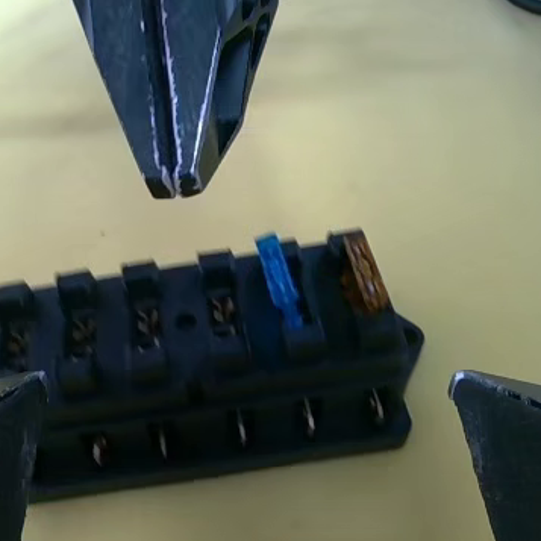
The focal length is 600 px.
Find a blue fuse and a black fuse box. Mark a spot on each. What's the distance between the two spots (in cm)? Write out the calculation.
Blue fuse: pixel (279, 284), depth ≈ 12.9 cm
Black fuse box: pixel (182, 376), depth ≈ 12.4 cm
Offset across the image ≈ 2.9 cm
Depth offset = 12.9 - 12.4 = 0.5 cm
Distance = √(offset across the image² + depth offset²) = √(2.9² + 0.5²) = 2.9 cm
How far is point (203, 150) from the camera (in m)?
0.09
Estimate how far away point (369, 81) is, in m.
0.22
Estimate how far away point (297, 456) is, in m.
0.13
